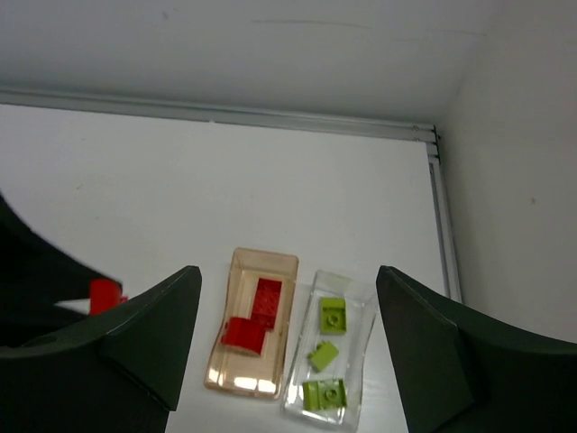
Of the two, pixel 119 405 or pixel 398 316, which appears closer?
pixel 119 405

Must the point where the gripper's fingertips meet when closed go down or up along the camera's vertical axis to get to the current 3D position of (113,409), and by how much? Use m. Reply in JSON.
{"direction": "down", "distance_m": 0.019}

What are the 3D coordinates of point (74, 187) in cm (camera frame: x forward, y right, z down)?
(53.9, -33.8, -5.2)

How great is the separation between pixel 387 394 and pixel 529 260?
0.227 meters

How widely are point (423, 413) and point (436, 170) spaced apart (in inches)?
21.64

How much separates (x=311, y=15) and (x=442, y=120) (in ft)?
0.992

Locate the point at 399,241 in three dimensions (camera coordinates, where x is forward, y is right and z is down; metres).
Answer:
(0.523, 0.154, 0.030)

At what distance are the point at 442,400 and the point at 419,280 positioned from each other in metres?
0.436

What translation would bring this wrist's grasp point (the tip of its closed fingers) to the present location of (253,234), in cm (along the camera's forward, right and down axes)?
(36.8, -5.7, -0.3)

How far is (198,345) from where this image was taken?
44.3cm

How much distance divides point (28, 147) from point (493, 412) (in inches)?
27.77

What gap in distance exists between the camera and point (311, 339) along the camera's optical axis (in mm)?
449

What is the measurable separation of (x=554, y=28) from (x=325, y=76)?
31.8 cm

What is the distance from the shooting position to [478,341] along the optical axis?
6.9 cm

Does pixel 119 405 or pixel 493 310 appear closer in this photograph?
pixel 119 405

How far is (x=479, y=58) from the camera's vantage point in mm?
530

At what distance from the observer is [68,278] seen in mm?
253

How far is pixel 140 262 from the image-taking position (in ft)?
1.600

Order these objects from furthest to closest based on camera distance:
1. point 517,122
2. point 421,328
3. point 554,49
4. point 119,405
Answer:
point 517,122 → point 554,49 → point 421,328 → point 119,405

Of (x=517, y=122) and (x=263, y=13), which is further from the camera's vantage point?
(x=263, y=13)

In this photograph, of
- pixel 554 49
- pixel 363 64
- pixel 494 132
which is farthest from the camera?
pixel 363 64

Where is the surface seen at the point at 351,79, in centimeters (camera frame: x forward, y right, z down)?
(59.9, 9.5, -23.9)

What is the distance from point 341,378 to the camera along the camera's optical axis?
42.6 cm

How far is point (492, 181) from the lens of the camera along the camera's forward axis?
474 mm

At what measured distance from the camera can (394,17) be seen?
501 mm

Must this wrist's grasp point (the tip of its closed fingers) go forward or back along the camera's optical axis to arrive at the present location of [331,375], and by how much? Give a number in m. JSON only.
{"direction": "forward", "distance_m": 0.279}

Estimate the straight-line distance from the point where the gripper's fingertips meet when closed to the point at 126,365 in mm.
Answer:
78
